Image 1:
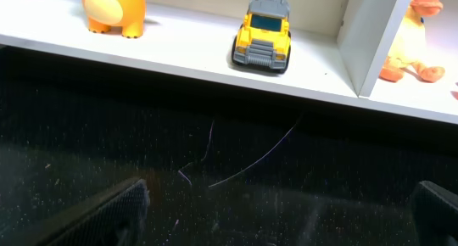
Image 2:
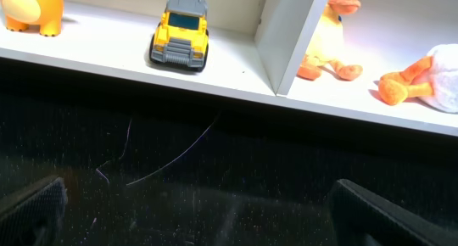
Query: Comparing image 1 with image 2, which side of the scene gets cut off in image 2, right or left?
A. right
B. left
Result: B
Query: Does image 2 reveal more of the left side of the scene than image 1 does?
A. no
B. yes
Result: A
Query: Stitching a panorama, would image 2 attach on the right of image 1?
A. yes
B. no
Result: A
